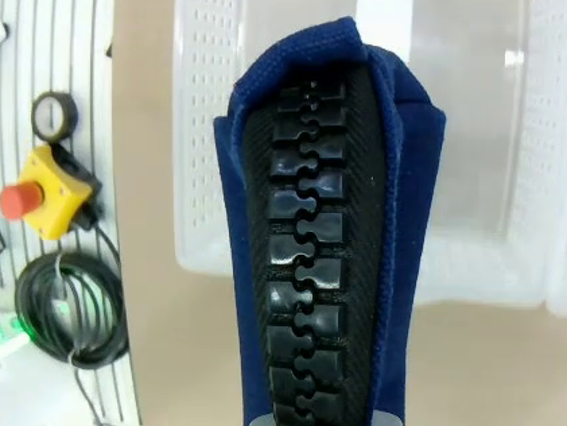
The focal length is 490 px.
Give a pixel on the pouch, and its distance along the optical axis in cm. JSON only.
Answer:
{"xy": [319, 254], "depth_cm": 7.7}

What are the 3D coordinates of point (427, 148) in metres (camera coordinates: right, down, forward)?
(0.037, -0.017, 0.123)

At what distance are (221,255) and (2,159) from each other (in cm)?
42.8

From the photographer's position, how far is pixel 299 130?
0.080 metres

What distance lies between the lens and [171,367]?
398 millimetres

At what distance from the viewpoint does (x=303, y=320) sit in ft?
0.251

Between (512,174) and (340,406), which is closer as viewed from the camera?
(340,406)

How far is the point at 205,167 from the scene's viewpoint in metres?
0.298

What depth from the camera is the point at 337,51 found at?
0.281ft

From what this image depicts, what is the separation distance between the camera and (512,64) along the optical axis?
0.278m

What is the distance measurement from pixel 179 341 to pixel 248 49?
0.235 metres

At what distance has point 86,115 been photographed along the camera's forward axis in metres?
0.515

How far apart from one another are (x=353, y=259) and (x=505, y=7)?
0.890ft

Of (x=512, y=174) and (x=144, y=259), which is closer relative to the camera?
(x=512, y=174)

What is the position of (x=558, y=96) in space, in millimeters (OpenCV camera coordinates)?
(146, -66, 230)

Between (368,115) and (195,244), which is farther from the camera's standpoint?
(195,244)

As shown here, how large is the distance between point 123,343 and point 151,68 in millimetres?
337

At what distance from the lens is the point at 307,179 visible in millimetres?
78
